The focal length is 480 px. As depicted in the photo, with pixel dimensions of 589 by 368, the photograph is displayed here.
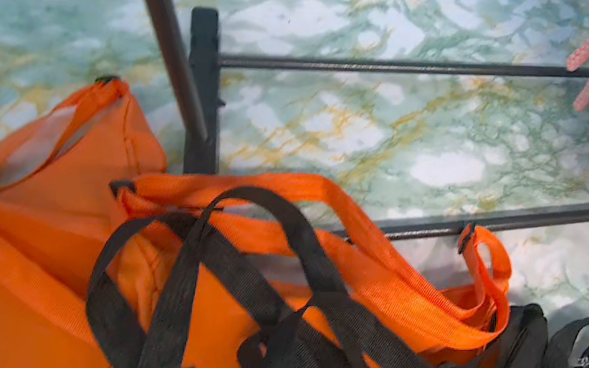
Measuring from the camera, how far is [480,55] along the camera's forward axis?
58.2 centimetres

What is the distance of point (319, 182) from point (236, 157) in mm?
86

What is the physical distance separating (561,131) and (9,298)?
1.836 ft

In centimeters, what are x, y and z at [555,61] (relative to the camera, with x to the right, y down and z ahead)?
(35.9, -15.8, 59.0)

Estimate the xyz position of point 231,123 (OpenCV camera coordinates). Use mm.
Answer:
(-58, -60, 520)

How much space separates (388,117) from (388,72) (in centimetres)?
6.0

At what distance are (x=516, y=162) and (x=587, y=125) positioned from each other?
129 mm

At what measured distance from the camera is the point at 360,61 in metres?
0.56

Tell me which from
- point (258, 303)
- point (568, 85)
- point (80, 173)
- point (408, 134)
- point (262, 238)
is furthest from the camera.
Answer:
point (568, 85)

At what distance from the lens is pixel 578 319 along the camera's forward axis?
44.7 cm

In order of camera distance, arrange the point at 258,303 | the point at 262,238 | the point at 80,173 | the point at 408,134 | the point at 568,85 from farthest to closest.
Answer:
the point at 568,85
the point at 408,134
the point at 80,173
the point at 262,238
the point at 258,303

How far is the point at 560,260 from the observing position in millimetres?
471

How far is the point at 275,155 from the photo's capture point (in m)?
0.51

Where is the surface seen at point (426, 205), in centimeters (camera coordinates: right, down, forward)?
(14.0, 2.1, 49.2)

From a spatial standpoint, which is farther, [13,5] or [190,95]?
[13,5]

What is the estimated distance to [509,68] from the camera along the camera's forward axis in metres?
0.57

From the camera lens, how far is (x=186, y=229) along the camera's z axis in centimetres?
42.8

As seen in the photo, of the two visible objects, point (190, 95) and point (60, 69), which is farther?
point (60, 69)

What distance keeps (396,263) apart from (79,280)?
249 mm

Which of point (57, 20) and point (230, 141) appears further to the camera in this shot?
point (57, 20)

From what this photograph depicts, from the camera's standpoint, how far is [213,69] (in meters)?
0.53

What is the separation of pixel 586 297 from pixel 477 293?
0.487 ft

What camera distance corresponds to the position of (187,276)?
0.39 m
